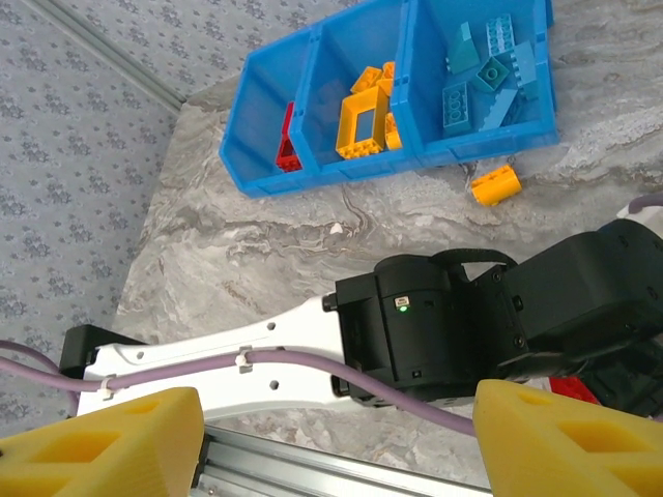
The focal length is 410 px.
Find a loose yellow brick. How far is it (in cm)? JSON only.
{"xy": [494, 184], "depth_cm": 44.4}
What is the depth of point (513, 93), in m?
0.47
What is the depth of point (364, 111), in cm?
63.3
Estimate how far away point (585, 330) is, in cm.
19.5
